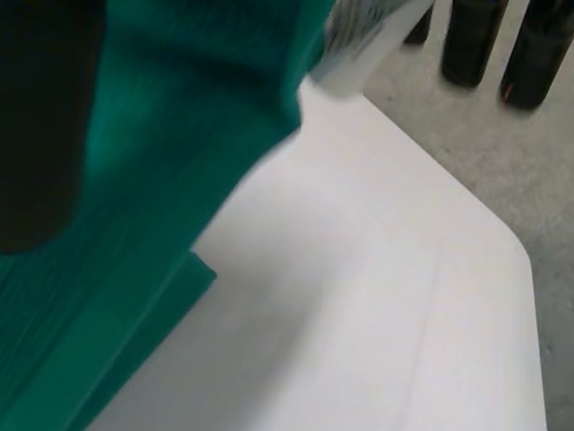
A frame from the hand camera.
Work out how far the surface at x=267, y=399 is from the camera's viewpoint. The camera is 24.7 cm from the surface at x=267, y=399.
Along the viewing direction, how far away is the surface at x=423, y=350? Its depth is about 34.7 cm.
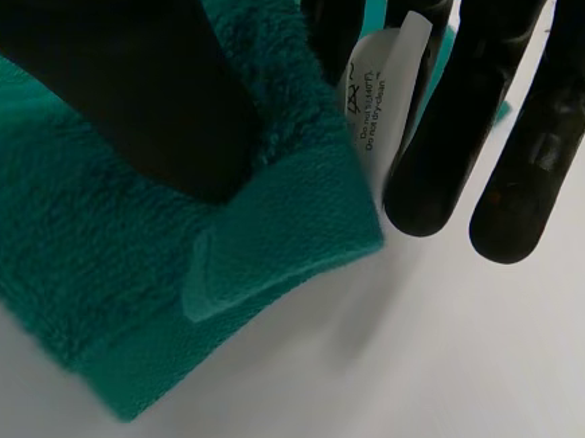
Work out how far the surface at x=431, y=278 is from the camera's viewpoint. The camera is 20.8 cm from the surface at x=431, y=278.
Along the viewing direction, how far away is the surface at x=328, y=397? Its depth is about 16.8 cm.
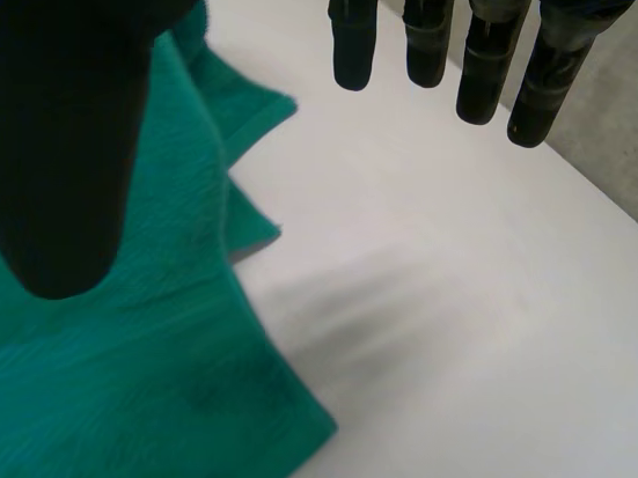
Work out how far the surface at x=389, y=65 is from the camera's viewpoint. The camera is 65.1 cm from the surface at x=389, y=65.
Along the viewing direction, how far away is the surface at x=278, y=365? Its depth is about 26.2 cm.
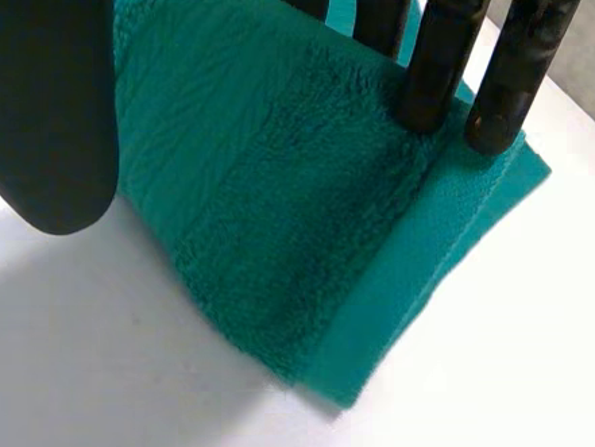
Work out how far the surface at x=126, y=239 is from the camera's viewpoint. The camera is 16.1 cm from the surface at x=126, y=239.
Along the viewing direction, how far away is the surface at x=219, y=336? Its depth is about 16.0 cm.
